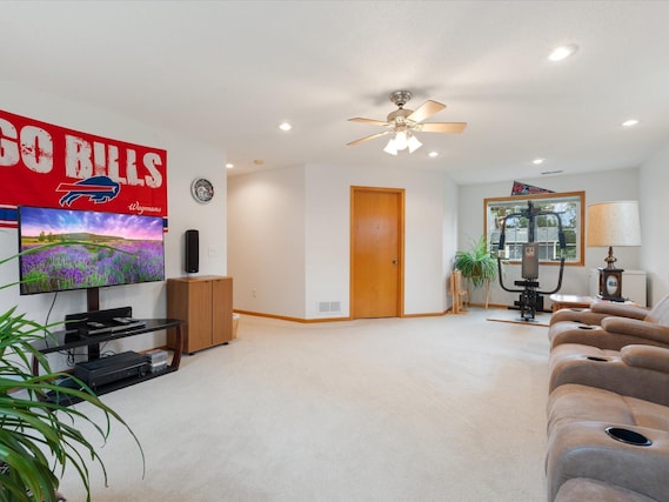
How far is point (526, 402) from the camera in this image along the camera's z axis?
102 inches

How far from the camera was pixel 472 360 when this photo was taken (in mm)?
3571

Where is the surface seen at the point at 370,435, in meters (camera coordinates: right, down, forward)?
(0.22, 1.13, 2.15)

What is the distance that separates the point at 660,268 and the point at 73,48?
6273 millimetres

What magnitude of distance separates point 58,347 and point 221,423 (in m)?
1.24

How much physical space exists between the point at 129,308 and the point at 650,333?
403 cm

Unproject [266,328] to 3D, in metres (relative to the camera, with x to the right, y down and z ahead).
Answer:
(-0.95, 1.07, 4.87)

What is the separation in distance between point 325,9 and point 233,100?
1.41 meters

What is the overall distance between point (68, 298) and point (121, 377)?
0.84 metres

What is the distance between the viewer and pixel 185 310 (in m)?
3.63

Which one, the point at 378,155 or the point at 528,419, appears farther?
the point at 378,155

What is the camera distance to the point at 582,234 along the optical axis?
20.0ft

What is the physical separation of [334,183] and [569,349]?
3791 mm

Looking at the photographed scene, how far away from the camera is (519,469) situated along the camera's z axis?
184 centimetres

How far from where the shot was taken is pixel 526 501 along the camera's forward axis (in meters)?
1.61

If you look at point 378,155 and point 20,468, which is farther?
point 378,155

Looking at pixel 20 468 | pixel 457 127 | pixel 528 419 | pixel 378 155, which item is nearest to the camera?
pixel 20 468

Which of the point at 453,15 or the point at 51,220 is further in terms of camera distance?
the point at 51,220

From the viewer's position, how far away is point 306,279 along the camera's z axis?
204 inches

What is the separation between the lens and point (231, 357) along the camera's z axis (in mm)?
3591

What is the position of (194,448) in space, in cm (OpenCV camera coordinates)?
(-80, 113, 201)

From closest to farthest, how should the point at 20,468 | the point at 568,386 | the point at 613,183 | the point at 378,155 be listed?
the point at 20,468
the point at 568,386
the point at 378,155
the point at 613,183

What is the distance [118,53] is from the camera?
91.0 inches
